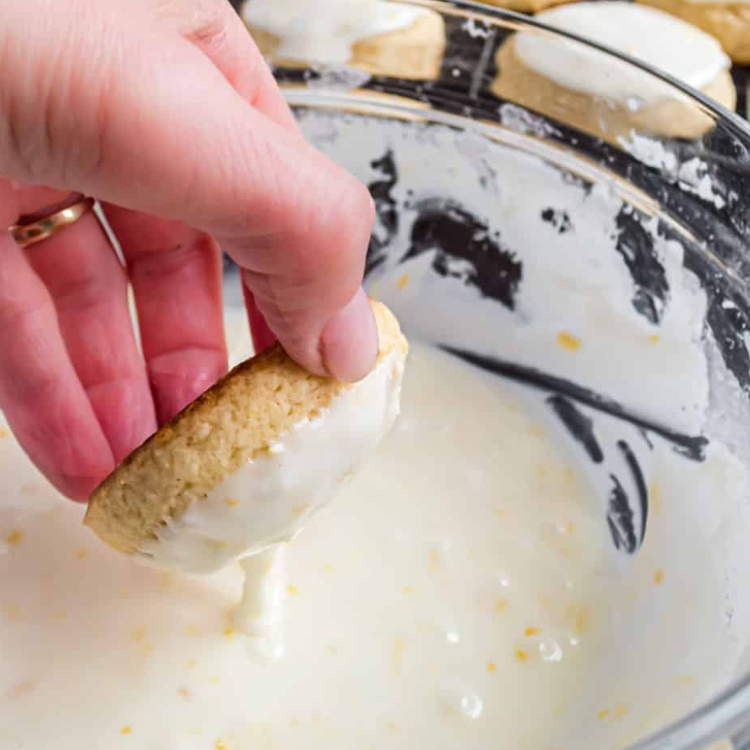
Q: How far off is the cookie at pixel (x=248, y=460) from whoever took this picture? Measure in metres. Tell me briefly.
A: About 0.323 m.
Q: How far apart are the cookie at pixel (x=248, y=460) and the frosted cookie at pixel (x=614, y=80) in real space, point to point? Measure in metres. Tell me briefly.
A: 0.137 m
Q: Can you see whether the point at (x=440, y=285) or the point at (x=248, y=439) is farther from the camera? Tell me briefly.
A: Probably the point at (x=440, y=285).
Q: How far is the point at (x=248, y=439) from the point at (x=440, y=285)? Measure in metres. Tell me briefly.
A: approx 0.148 m
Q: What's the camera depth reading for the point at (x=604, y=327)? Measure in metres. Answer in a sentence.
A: It's 0.433 m away.
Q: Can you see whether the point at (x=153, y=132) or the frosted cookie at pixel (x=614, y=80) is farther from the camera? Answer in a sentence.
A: That's the frosted cookie at pixel (x=614, y=80).
